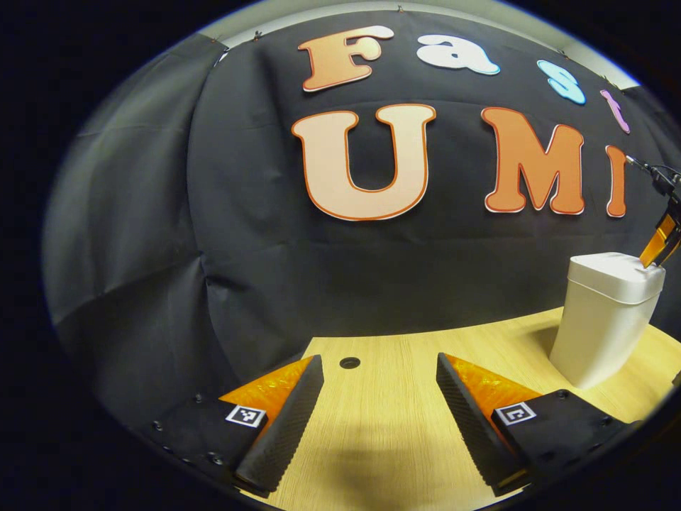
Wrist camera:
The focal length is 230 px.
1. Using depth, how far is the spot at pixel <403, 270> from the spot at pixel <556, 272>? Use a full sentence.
The spot at pixel <403, 270> and the spot at pixel <556, 272> sit about 48.5 centimeters from each other.
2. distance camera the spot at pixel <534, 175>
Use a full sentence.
Looking through the camera, the spot at pixel <534, 175> is about 38.7 centimeters away.
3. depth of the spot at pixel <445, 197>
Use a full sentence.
By my estimate, the spot at pixel <445, 197> is 44.9 centimeters from the camera.
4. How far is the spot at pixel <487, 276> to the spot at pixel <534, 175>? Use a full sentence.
The estimated distance from the spot at pixel <534, 175> to the spot at pixel <487, 276> is 33.6 centimeters.
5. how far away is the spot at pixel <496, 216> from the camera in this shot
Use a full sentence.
The z-distance from the camera to the spot at pixel <496, 216> is 43.8 centimeters.
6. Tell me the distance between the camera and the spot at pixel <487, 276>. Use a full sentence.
Relative to the camera, the spot at pixel <487, 276> sits at a depth of 47.8 centimeters.
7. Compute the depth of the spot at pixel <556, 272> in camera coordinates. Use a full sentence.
Relative to the camera, the spot at pixel <556, 272> sits at a depth of 43.8 centimeters.
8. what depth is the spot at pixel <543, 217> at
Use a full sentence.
The estimated depth of the spot at pixel <543, 217> from the camera is 40.7 centimeters.
